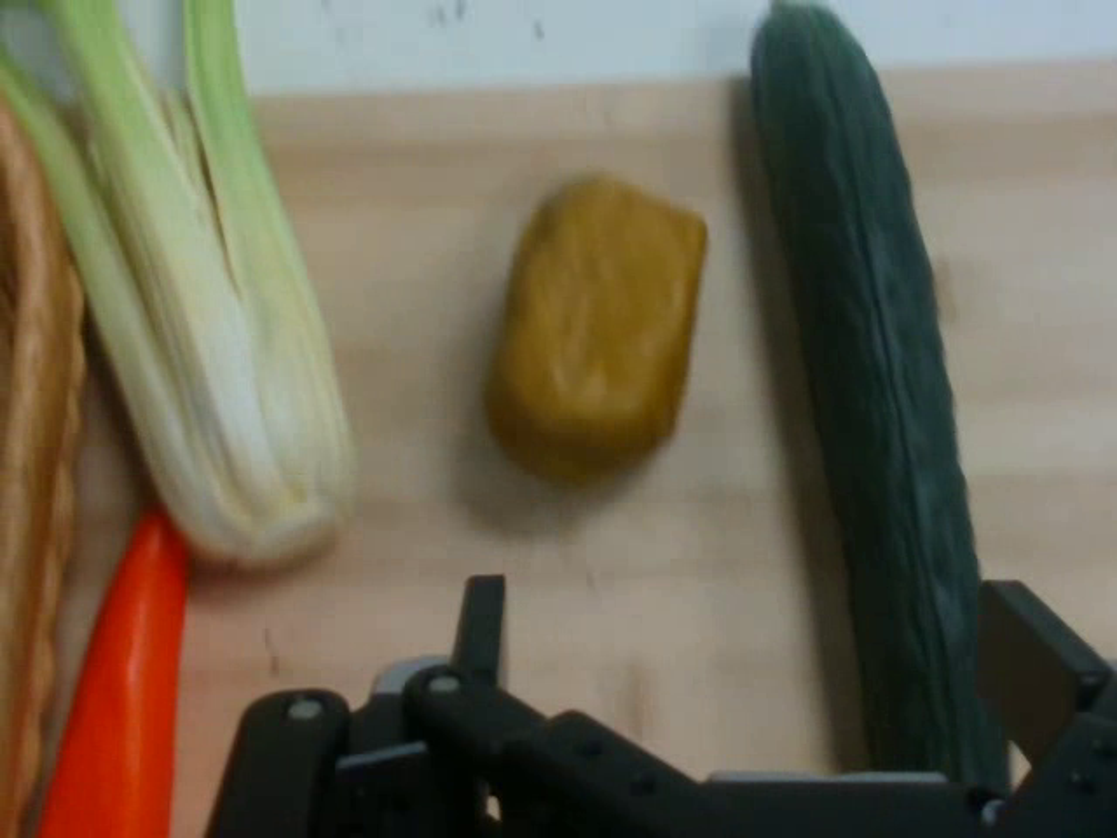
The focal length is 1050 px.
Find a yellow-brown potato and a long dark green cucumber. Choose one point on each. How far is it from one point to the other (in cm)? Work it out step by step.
Yellow-brown potato: pixel (611, 336), depth ≈ 29.7 cm
Long dark green cucumber: pixel (840, 182), depth ≈ 30.9 cm
Difference across the image ≈ 8.1 cm
Depth difference = 30.9 - 29.7 = 1.2 cm
Total distance = √(difference across the image² + depth difference²) = √(8.1² + 1.2²) = 8.2 cm
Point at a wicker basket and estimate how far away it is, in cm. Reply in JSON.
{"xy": [41, 295], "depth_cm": 27.1}
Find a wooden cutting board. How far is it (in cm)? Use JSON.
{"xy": [676, 606], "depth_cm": 31.1}
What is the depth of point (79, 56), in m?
0.319
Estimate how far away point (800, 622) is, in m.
0.309
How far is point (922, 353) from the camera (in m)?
0.301
